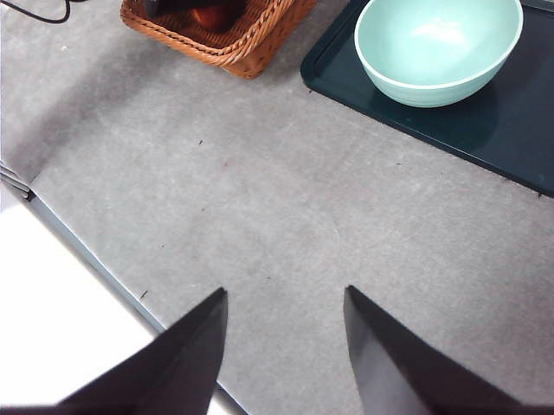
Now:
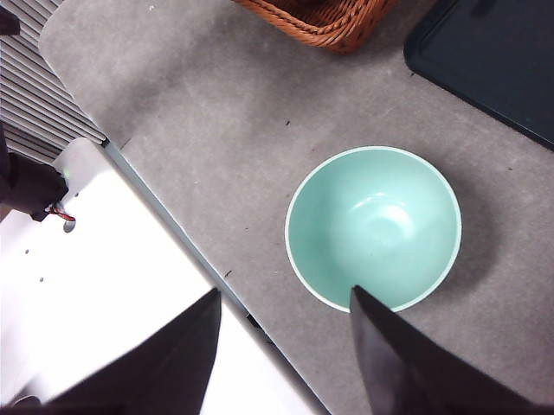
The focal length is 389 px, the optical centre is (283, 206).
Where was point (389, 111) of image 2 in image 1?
[292, 124]
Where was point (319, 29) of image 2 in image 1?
[219, 51]
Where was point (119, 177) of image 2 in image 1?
[26, 211]
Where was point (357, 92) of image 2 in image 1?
[263, 109]
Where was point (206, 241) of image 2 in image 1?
[120, 264]
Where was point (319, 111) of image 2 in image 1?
[230, 129]
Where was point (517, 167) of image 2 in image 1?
[404, 161]
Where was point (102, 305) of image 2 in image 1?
[7, 347]
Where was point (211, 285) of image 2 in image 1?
[126, 309]
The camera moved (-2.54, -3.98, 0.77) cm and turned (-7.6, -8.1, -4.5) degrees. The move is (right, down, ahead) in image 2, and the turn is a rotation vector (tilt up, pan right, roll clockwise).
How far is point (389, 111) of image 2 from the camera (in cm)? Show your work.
Match in image 1: (292, 124)
Lens distortion: small
Without the rotation = (292, 124) rotated by (7.6, 8.1, 4.5) degrees = (358, 70)
Shift in y = 70 - 111 = -41 px
Pixels from centre = 70 - 206 = -136 px
Depth = (focal length * move down - pixels from centre * move ahead) / shift = (389 * (-3.98) - (-136) * 0.77) / (-41) = (-1548.22 - (-104.72)) / (-41) = -1443.5 / (-41) = 35.2 cm
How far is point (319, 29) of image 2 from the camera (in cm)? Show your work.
Match in image 1: (219, 51)
Lens distortion: small
Without the rotation = (219, 51) rotated by (7.6, 8.1, 4.5) degrees = (287, -13)
Shift in y = -13 - 29 = -42 px
Pixels from centre = -13 - 206 = -219 px
Depth = (focal length * move down - pixels from centre * move ahead) / shift = (389 * (-3.98) - (-219) * 0.77) / (-42) = (-1548.22 - (-168.63)) / (-42) = -1379.59 / (-42) = 32.8 cm
